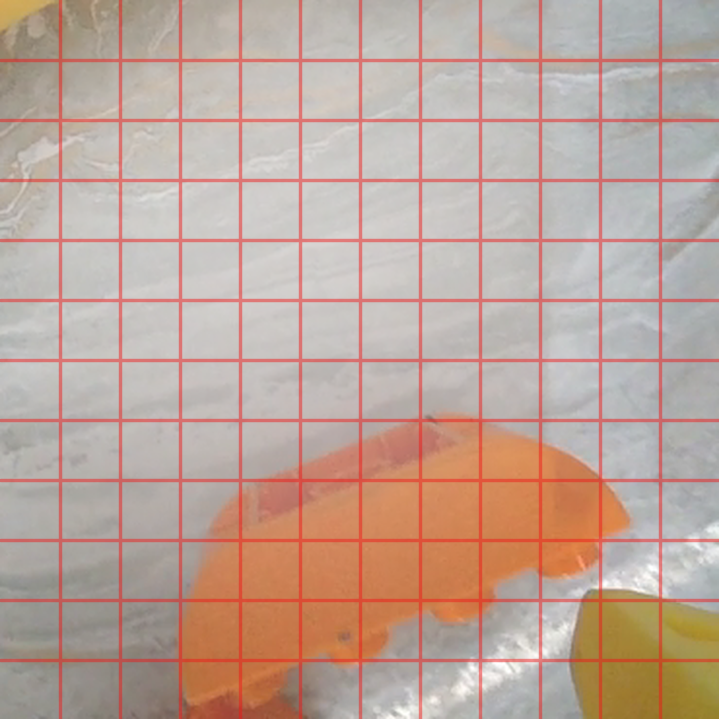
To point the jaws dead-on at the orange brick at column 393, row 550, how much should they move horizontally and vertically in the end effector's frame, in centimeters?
Right: 1.5 cm, then up: 0.4 cm
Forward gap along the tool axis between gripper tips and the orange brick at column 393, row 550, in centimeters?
1.0 cm
